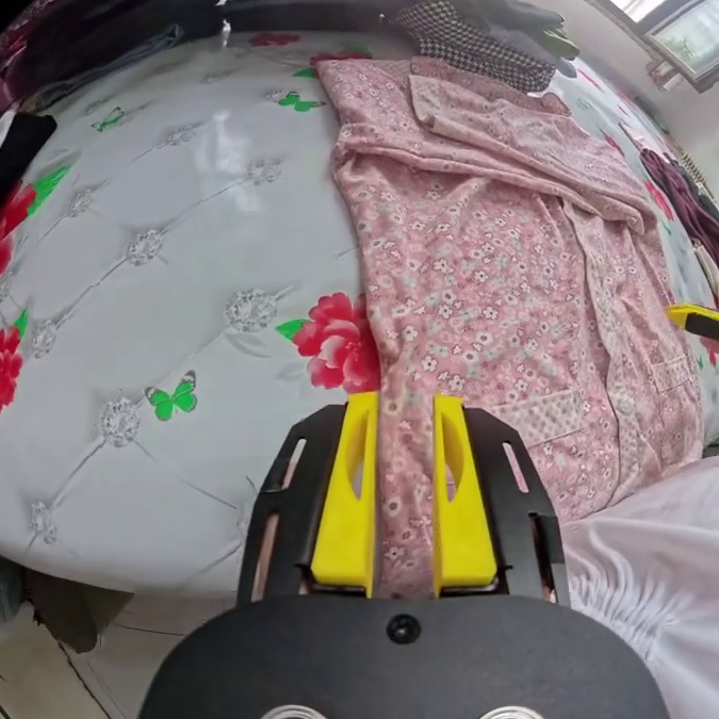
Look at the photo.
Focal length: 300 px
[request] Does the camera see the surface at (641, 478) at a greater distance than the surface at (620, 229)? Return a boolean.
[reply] False
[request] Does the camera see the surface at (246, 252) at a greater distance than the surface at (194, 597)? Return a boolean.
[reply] True
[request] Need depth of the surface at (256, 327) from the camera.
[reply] Around 19.5 centimetres
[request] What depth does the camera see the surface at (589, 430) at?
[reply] Around 20.8 centimetres
